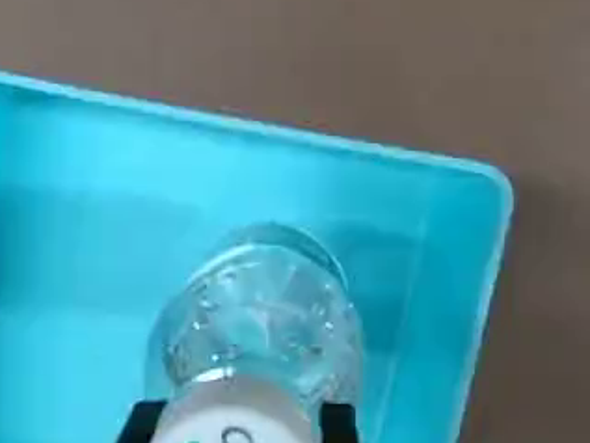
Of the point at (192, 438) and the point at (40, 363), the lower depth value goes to the point at (192, 438).
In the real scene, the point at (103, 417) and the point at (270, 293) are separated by 255 millimeters, point to point.
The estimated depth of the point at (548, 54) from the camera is 372 millimeters.
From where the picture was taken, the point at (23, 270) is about 390 millimeters away.
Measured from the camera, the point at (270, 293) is 187 millimeters away.
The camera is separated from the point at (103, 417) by 402 millimeters.
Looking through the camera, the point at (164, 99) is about 376 millimeters away.
